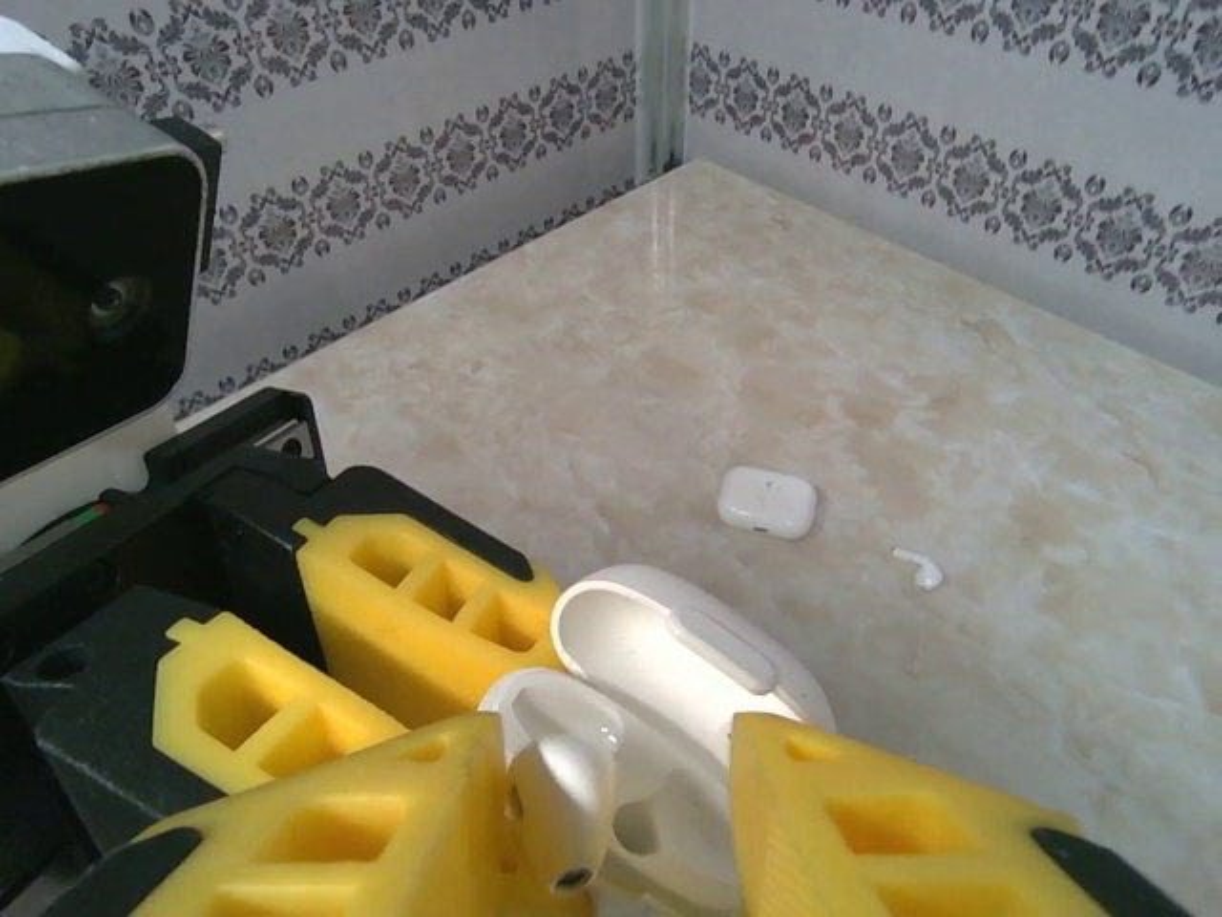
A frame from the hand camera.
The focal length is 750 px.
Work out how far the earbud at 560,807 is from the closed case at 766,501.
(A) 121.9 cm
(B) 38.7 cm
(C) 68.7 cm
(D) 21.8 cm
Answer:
B
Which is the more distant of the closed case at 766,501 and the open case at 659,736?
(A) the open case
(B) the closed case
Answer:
B
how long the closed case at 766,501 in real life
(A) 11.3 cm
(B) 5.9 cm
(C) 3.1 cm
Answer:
B
